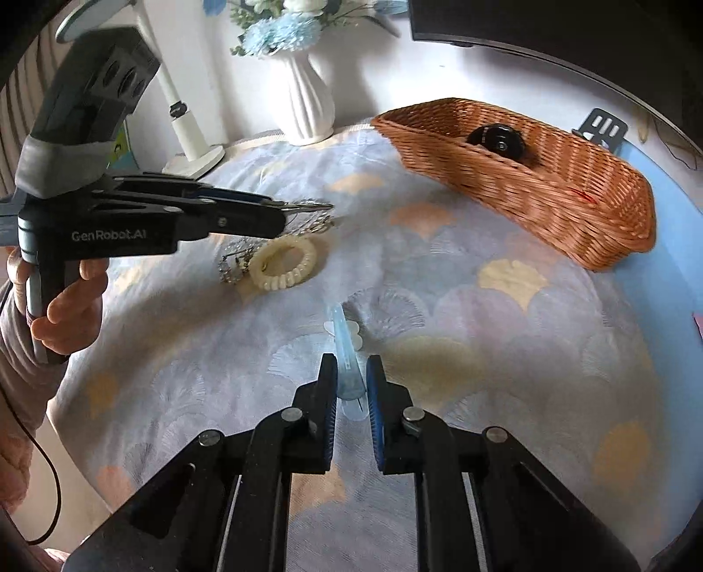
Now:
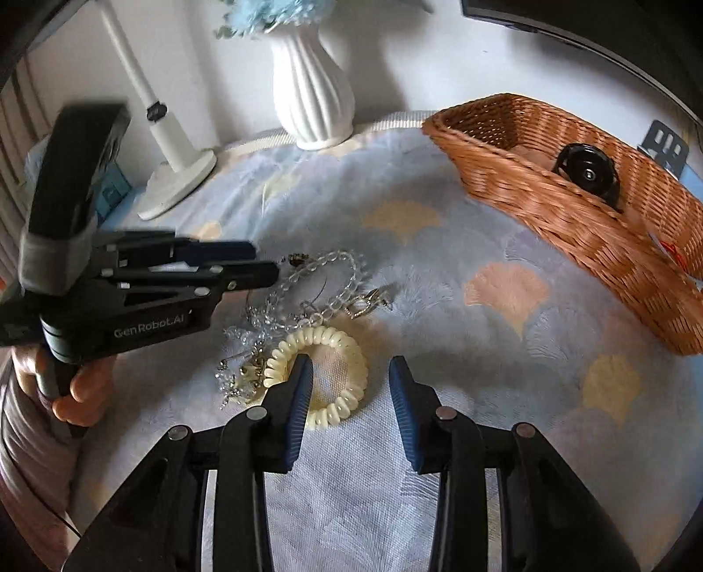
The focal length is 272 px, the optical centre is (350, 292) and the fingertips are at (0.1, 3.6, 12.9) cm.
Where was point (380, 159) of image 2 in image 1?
[349, 150]
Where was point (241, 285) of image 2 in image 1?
[232, 226]
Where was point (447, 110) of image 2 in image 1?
[396, 110]
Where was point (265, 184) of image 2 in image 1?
[263, 167]
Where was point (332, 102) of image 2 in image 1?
[316, 109]
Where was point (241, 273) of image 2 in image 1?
[235, 211]
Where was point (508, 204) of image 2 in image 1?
[431, 169]
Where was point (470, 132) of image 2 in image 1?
[411, 125]
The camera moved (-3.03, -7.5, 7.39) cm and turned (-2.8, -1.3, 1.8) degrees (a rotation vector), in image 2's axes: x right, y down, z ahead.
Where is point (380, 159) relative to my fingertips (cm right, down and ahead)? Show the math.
In image 1: (349, 150)
Lens distortion: too large to triangulate
Depth by eye: about 25.2 cm
Right of the camera: about 3.1 cm
Down from the camera: about -13.6 cm
Offset = (right, down, depth) - fingertips = (3.1, -13.6, 25.2) - (0.1, 3.6, 12.9) = (3.0, -17.2, 12.3) cm
Would closing now pinch that exact spot? no
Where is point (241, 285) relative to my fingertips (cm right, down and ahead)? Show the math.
In image 1: (232, 226)
Lens distortion: too large to triangulate
Depth by eye: about 15.4 cm
Right of the camera: about -6.5 cm
Down from the camera: about -0.4 cm
Offset = (right, down, depth) - fingertips = (-6.5, -0.4, 15.4) - (0.1, 3.6, 12.9) = (-6.6, -4.0, 2.5) cm
Would closing now pinch that exact spot? no
